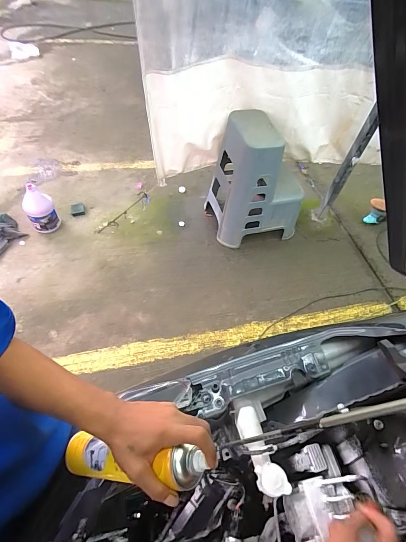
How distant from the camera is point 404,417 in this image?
53.6cm

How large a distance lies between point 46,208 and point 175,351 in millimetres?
1155

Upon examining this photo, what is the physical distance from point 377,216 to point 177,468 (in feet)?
7.535

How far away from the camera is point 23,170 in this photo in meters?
2.395

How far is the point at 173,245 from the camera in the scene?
6.511ft

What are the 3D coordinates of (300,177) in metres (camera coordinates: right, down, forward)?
(0.854, -0.821, 2.661)

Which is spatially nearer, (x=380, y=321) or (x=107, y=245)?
(x=380, y=321)

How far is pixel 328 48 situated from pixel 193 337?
154.3 centimetres

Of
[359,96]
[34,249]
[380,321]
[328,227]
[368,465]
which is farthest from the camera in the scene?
[328,227]

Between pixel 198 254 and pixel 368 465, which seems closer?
pixel 368 465

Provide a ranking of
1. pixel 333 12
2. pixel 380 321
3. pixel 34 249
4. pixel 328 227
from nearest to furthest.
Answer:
1. pixel 380 321
2. pixel 333 12
3. pixel 34 249
4. pixel 328 227

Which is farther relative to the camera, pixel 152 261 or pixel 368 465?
pixel 152 261

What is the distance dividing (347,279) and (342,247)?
0.953 ft

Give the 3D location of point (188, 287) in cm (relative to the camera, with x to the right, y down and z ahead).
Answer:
(-8.3, 9.7, 178.4)

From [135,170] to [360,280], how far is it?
1.838m

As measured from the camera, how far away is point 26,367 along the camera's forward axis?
0.408m

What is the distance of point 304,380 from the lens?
0.623 meters

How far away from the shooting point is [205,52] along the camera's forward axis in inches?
56.86

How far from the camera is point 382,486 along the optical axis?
1.724 feet

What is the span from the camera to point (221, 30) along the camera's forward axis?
1.489m

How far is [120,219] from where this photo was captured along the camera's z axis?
2040 mm

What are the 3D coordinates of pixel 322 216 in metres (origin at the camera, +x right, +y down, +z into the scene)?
(0.857, -0.386, 2.177)

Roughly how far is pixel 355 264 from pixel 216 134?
1.218m
